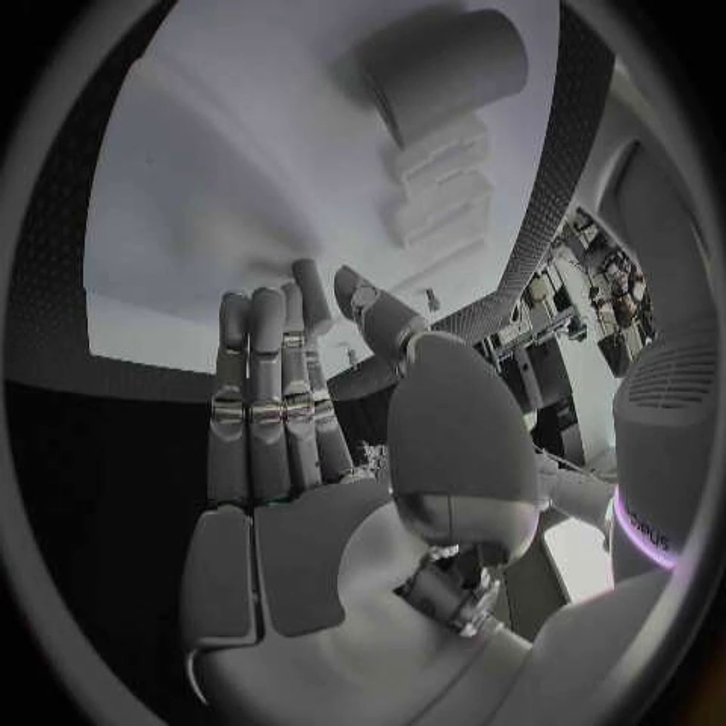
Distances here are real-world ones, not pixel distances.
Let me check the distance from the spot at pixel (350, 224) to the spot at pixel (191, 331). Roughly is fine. 152 mm.
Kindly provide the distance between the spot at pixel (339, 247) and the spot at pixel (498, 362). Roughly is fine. 1341 mm.
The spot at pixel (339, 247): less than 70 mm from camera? No.
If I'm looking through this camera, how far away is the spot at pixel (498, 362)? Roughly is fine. 1117 mm.
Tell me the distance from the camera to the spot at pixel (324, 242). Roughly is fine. 129 mm.
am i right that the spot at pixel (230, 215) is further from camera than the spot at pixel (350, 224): No.
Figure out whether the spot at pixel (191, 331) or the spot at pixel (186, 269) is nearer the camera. The spot at pixel (186, 269).
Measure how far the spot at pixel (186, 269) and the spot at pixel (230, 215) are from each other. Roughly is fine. 43 mm.
